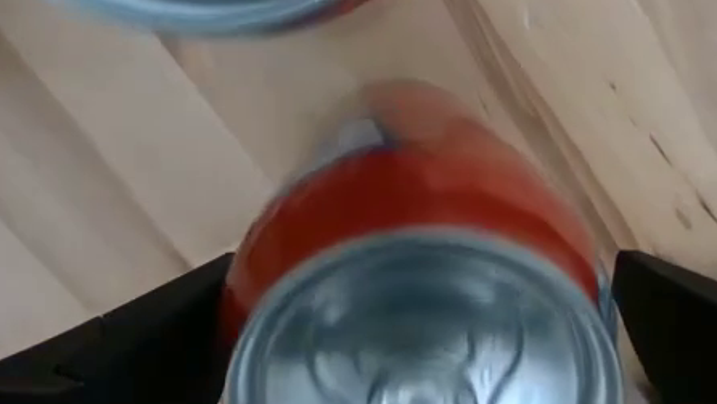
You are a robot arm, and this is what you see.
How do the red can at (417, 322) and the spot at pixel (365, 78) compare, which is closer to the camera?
red can at (417, 322)

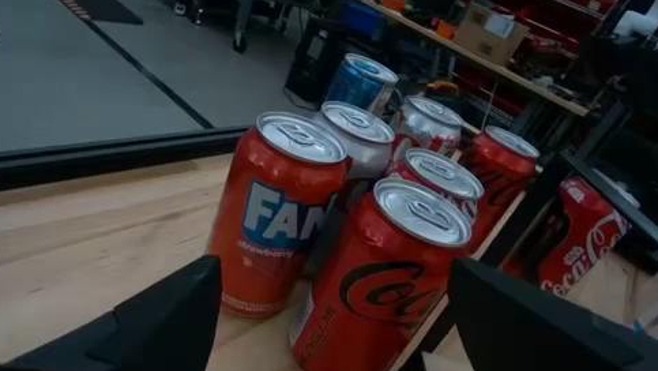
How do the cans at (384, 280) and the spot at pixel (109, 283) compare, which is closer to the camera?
cans at (384, 280)

